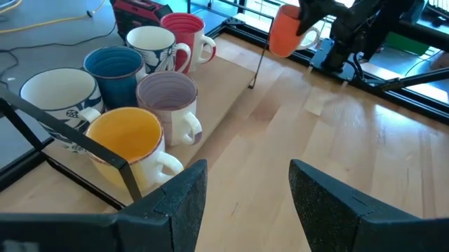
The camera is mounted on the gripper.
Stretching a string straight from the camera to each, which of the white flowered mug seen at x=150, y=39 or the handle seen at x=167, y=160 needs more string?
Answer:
the white flowered mug
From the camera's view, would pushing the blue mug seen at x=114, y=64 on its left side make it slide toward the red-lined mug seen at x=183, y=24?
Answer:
yes
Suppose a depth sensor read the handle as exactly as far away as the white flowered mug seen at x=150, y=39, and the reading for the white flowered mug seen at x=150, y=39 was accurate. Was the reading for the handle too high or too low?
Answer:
too high
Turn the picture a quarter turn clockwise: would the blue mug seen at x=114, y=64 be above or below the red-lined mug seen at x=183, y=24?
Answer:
above
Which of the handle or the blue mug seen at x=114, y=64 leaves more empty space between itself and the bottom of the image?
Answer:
the blue mug
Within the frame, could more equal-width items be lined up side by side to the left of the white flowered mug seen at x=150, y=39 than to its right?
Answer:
no
